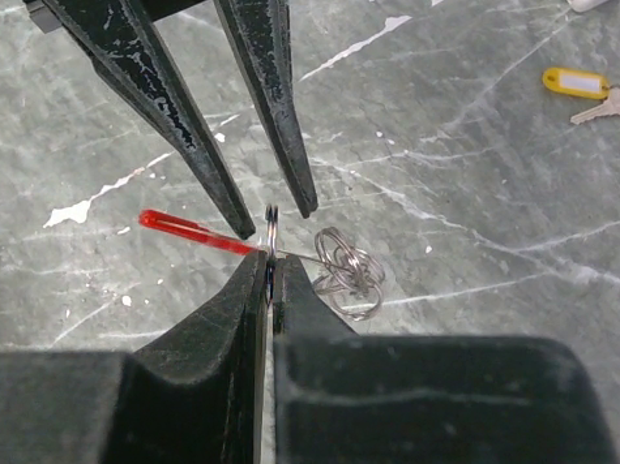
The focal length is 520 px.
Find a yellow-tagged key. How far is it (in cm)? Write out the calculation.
Pixel: (571, 82)
Opposite edges: (543, 77), (610, 89)
Apparent size = √((610 - 543)² + (89 - 77)²) = 68 px
Real size ≈ 4.9 cm
Depth = focal length × real size / apparent size = 520 × 4.9 / 68 = 37.5 cm
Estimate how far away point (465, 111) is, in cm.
38.6
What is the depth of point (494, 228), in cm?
37.0
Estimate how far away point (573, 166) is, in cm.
37.3
